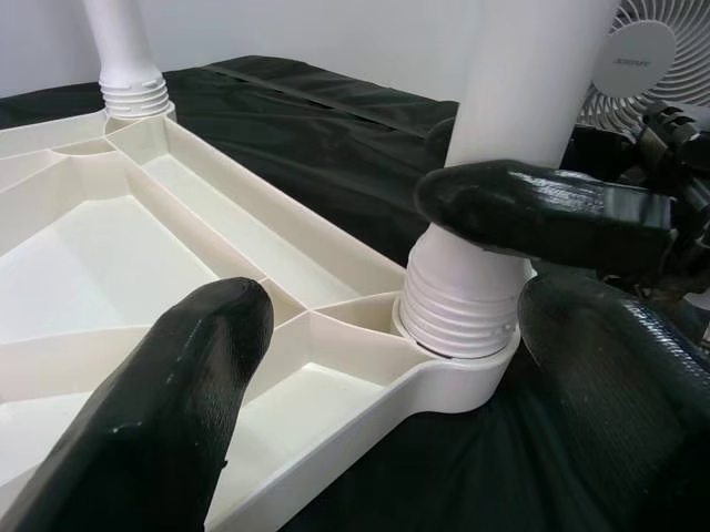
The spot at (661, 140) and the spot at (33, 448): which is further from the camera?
the spot at (33, 448)
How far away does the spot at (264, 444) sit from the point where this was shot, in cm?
16.2 cm
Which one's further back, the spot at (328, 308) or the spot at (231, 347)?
the spot at (328, 308)
